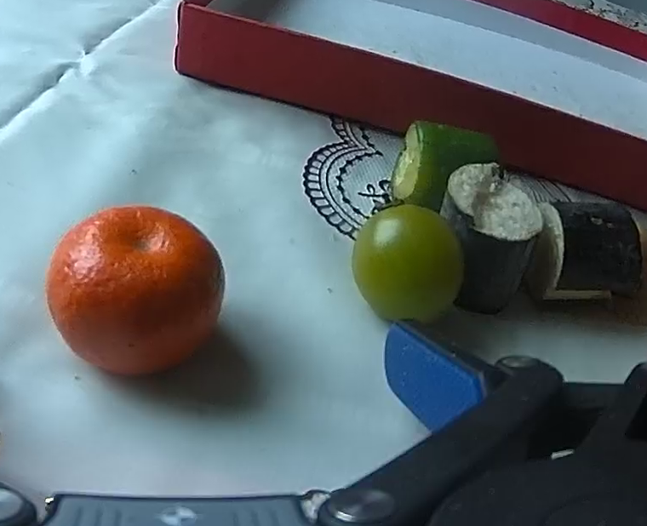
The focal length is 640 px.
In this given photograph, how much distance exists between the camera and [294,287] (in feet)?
0.64

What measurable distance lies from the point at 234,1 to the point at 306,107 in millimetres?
106

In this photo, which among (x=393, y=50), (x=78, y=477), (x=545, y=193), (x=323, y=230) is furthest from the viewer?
(x=393, y=50)

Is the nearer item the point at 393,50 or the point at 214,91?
the point at 214,91

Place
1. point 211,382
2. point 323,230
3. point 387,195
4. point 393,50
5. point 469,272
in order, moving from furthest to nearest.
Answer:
point 393,50, point 387,195, point 323,230, point 469,272, point 211,382

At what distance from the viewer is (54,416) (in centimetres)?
13.9

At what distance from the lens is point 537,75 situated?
1.208 feet

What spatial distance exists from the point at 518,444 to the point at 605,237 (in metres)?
0.13

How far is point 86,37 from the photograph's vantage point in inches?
11.37

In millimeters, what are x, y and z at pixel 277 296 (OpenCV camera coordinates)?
(-14, 10, 189)

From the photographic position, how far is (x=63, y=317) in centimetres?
14.2

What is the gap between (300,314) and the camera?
0.19m

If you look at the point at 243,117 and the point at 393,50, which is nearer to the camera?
the point at 243,117

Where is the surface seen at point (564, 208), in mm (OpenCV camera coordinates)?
(82, -16, 202)

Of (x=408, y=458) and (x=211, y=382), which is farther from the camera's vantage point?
(x=211, y=382)

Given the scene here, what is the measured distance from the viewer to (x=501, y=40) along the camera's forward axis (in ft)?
1.30

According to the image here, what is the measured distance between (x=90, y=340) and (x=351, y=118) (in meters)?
0.17

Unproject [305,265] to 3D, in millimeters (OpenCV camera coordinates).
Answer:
(-6, 1, 203)

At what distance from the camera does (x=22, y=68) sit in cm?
25.5

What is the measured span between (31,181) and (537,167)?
0.21 m

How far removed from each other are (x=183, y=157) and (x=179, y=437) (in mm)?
120

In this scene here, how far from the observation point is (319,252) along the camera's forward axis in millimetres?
209

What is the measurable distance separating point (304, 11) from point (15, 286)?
0.27 m
